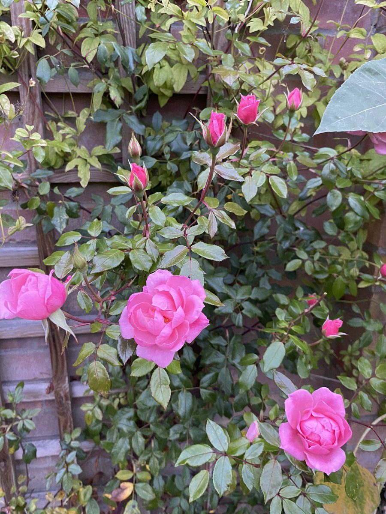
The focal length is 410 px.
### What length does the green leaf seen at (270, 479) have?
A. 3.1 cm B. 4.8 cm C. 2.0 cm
B

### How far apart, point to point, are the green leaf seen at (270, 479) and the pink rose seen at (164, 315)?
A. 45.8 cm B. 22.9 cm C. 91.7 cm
B

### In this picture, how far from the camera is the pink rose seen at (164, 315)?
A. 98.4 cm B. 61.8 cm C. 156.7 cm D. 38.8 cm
D

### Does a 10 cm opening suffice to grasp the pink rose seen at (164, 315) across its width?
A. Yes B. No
A

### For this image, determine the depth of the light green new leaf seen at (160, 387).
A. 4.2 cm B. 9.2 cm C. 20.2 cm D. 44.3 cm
D

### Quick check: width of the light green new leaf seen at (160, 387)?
2.1 cm

